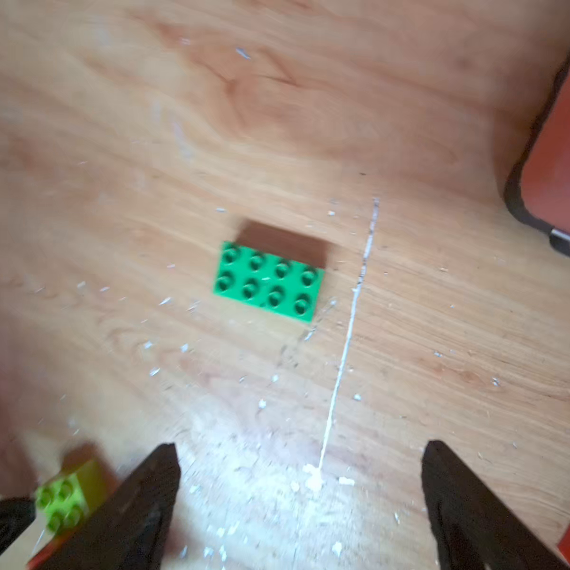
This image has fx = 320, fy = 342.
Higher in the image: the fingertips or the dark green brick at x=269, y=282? The dark green brick at x=269, y=282 is higher in the image.
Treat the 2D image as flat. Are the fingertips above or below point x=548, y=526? In the 2D image, the fingertips are above point x=548, y=526.
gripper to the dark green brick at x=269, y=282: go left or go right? Confirmed: left.
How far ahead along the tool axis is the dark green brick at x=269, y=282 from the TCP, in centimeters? 10.8 centimeters or so.
